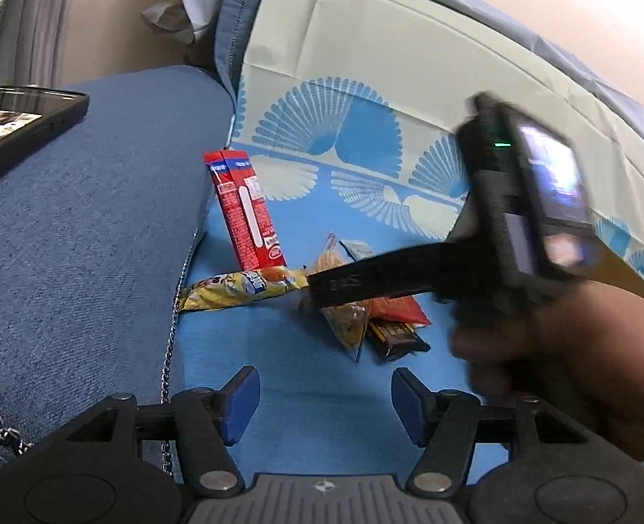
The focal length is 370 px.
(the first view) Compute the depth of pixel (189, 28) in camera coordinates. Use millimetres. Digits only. 532
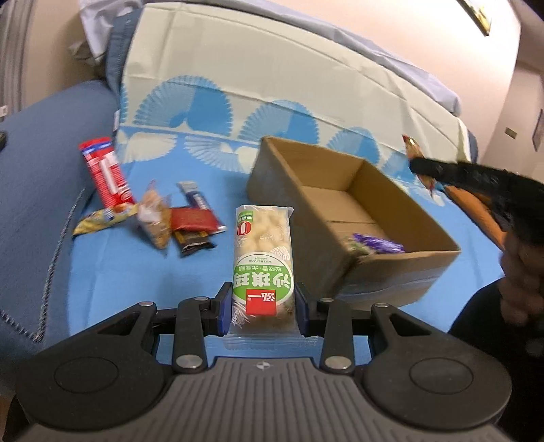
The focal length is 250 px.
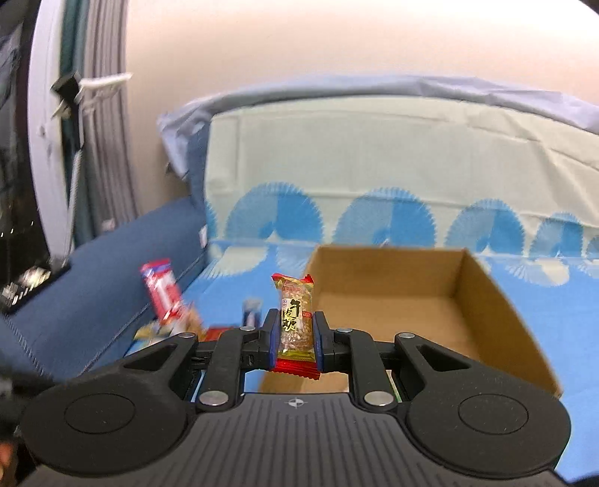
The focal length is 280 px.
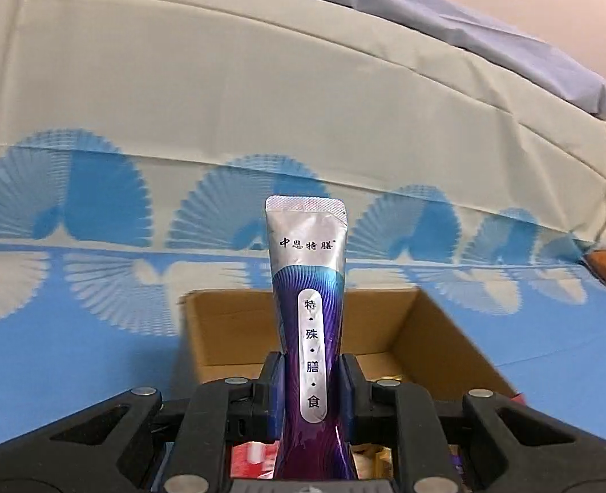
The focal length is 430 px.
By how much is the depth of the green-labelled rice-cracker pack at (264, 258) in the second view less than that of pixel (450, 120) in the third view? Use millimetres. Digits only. 452
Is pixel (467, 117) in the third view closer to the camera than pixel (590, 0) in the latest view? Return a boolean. True
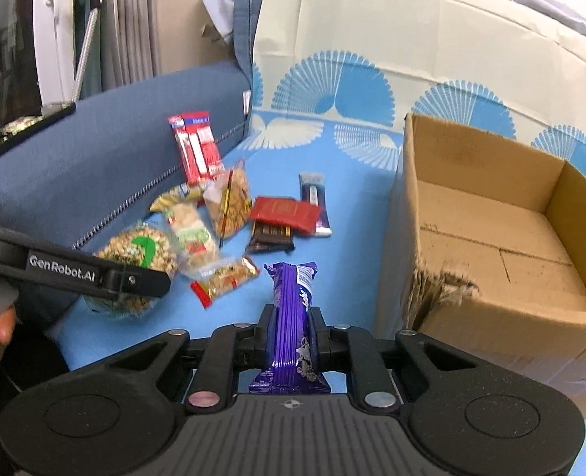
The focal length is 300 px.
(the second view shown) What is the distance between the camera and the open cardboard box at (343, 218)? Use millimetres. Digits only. 522
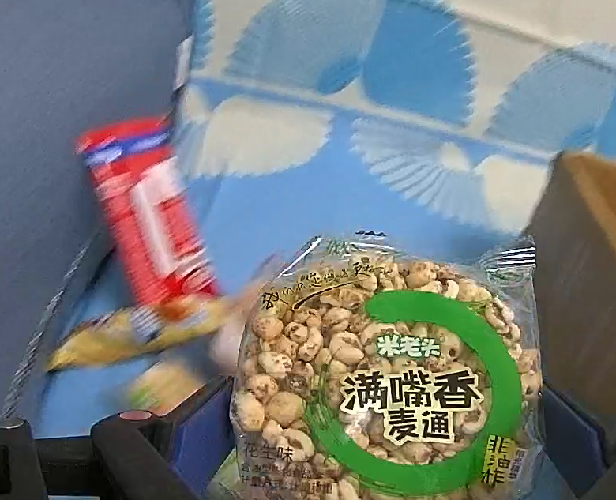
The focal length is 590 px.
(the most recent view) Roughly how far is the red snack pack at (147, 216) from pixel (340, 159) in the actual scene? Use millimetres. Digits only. 297
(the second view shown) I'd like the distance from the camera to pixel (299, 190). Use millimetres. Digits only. 333
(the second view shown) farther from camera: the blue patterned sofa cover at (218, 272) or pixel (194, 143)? pixel (194, 143)
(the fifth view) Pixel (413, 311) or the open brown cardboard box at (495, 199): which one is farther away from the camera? open brown cardboard box at (495, 199)
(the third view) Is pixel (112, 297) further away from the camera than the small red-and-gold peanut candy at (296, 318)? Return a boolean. True
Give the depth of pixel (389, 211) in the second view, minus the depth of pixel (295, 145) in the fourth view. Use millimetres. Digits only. -122
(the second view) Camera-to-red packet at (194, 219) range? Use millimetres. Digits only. 381
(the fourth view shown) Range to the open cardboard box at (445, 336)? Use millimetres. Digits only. 447
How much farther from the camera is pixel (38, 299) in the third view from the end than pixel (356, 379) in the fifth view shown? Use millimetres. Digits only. 412
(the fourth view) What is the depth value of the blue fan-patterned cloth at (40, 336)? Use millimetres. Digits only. 428
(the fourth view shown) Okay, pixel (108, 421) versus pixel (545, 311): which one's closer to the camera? pixel (108, 421)
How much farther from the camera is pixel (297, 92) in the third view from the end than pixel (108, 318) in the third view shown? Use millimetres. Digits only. 214
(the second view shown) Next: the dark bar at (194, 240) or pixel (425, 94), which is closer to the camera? dark bar at (194, 240)
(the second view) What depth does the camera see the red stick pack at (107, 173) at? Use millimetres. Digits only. 338
